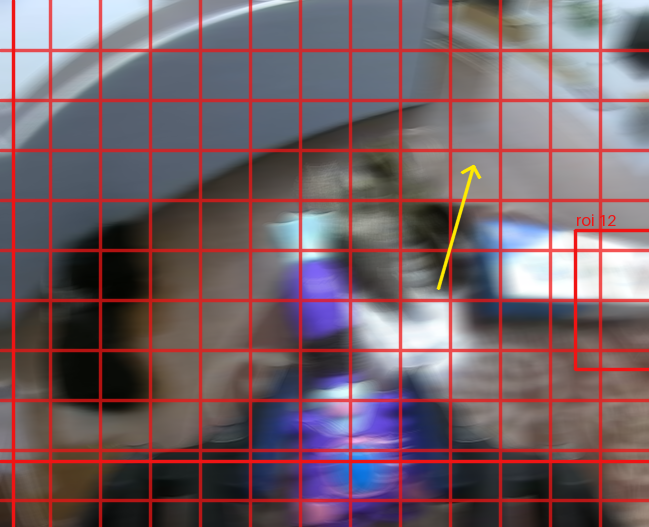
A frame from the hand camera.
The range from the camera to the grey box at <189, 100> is 5.7 inches.
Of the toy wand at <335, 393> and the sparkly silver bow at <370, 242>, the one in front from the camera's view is the toy wand.
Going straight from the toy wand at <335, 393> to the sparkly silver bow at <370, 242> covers 2.4 inches.
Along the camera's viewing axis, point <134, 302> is 6.0 inches out.
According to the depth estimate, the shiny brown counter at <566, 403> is 4.2 inches from the camera.
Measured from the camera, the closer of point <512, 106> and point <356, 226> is point <356, 226>.
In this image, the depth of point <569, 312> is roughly 4.7 inches.
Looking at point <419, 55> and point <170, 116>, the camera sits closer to point <170, 116>.
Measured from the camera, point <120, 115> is 5.1 inches away.
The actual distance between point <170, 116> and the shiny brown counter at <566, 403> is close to 10.3 inches.
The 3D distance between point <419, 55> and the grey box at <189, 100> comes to 6.3 inches.
